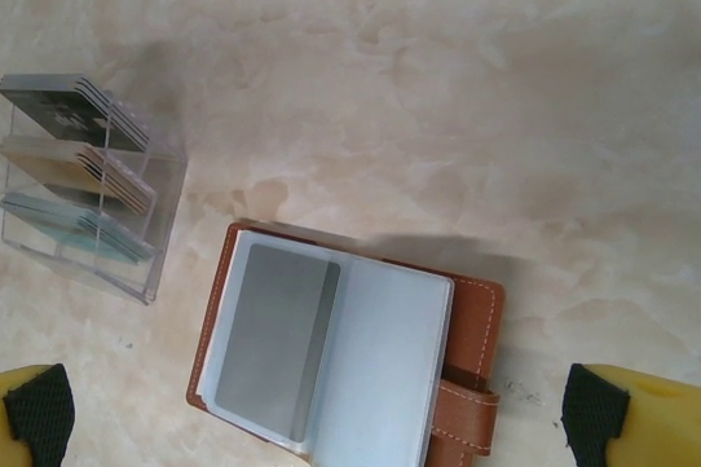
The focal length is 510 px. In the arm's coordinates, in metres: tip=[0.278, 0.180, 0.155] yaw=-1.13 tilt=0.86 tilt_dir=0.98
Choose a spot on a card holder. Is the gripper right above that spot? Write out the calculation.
Card holder: pixel (466, 405)
Going straight down, the gripper lands at: (482, 360)
Gap right in the image ≈ -0.006 m
Gap up in the image ≈ -0.017 m
Image right, in the arm's axes = (cos(yaw), sin(yaw)) = (cos(-1.13), sin(-1.13)) = (0.427, -0.904)
Image up, in the arm's axes = (-sin(yaw), cos(yaw)) = (0.904, 0.427)
Move = gap right * image right + gap up * image up = -0.006 * (0.427, -0.904) + (-0.017) * (0.904, 0.427) = (-0.018, -0.002) m
Target = tip + move = (0.278, 0.180) + (-0.018, -0.002) = (0.260, 0.178) m
Distance to move = sqrt((-0.018)^2 + (-0.002)^2) = 0.018 m
Lined up (within 0.02 m)? 0.018 < 0.02, so yes
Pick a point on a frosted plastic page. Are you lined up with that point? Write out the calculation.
Frosted plastic page: pixel (383, 366)
Going straight down, the gripper lands at: (482, 360)
Gap right in the image ≈ -0.042 m
Gap up in the image ≈ -0.004 m
Image right, in the arm's axes = (cos(yaw), sin(yaw)) = (cos(-1.13), sin(-1.13)) = (0.427, -0.904)
Image up, in the arm's axes = (-sin(yaw), cos(yaw)) = (0.904, 0.427)
Move = gap right * image right + gap up * image up = -0.042 * (0.427, -0.904) + (-0.004) * (0.904, 0.427) = (-0.022, 0.036) m
Target = tip + move = (0.278, 0.180) + (-0.022, 0.036) = (0.256, 0.216) m
Distance to move = sqrt((-0.022)^2 + 0.036^2) = 0.042 m
Lined up (within 0.02 m)? 0.042 >= 0.02, so no
